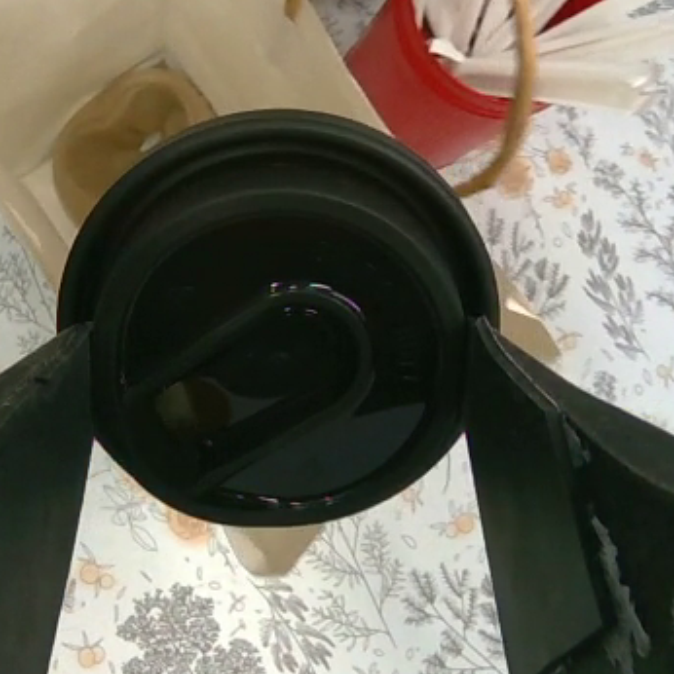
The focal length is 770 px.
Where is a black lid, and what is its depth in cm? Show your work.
Location: (279, 283)
Opposite edges: (213, 120), (351, 514)
Size in the image = √((351 - 213)² + (514 - 120)²) = 417 px
Real size ≈ 8.4 cm
Depth = focal length · real size / size in the image = 770 · 8.4 / 417 = 15.5 cm
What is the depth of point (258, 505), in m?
0.156
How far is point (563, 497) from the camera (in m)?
0.095
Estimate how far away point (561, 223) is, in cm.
53.5
